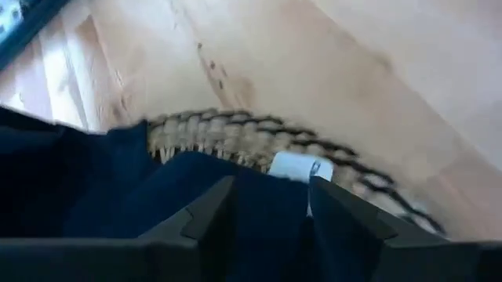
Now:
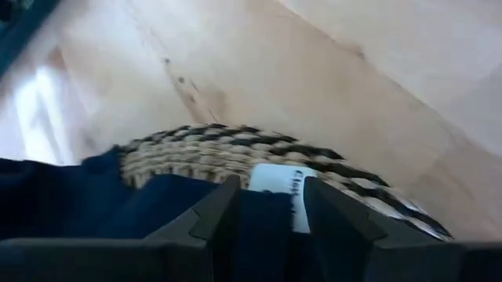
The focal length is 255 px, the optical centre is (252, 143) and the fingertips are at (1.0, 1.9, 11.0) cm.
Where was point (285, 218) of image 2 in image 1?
[301, 204]
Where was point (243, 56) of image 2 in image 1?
[274, 51]
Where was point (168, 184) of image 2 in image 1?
[194, 160]
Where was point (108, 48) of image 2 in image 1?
[141, 25]
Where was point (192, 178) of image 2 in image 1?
[216, 158]
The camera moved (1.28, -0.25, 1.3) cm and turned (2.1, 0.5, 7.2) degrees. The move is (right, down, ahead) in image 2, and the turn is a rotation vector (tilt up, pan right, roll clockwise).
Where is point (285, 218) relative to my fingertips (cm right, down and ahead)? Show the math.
In image 1: (301, 204)
Lens distortion: small
Without the rotation = (301, 204) rotated by (-2.1, -0.5, -7.2) degrees = (307, 207)
Shift in x = 307 - 285 = 22 px
Pixels from centre = 307 - 252 = 55 px
Depth = (focal length * move right - pixels from centre * move ahead) / shift = (255 * 1.28 - 55 * 1.3) / 22 = (326.4 - 71.5) / 22 = 254.9 / 22 = 11.6 cm
Right of the camera = (x - centre x) * depth / focal length = (285 - 252) * 11.6 / 255 = 1.5 cm
Down from the camera = (y - centre y) * depth / focal length = (218 - 143) * 11.6 / 255 = 3.4 cm
Offset = (right, down, depth) - fingertips = (1.5, 3.4, 11.6) - (1.0, 1.9, 11.0) = (0.5, 1.5, 0.6) cm
Would closing now pinch that exact spot? maybe
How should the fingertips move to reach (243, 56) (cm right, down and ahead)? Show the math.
In image 1: (274, 51)
Lens distortion: small
Without the rotation = (274, 51) rotated by (-2.1, -0.5, -7.2) degrees = (261, 60)
Shift in x = 261 - 243 = 18 px
Pixels from centre = 261 - 252 = 9 px
Depth = (focal length * move right - pixels from centre * move ahead) / shift = (255 * 1.28 - 9 * 1.3) / 18 = (326.4 - 11.7) / 18 = 314.7 / 18 = 17.5 cm
Right of the camera = (x - centre x) * depth / focal length = (243 - 252) * 17.5 / 255 = -0.6 cm
Down from the camera = (y - centre y) * depth / focal length = (56 - 143) * 17.5 / 255 = -6.0 cm
Offset = (right, down, depth) - fingertips = (-0.6, -6.0, 17.5) - (1.0, 1.9, 11.0) = (-1.6, -7.9, 6.5) cm
Would closing now pinch that exact spot? no
